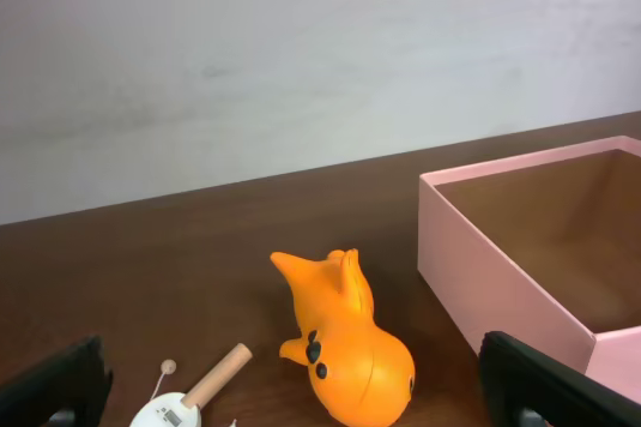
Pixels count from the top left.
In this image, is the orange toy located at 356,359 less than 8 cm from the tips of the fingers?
Nope
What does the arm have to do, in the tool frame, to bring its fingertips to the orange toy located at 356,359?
3.4 cm to the right; 9.9 cm down; 9.4 cm forward
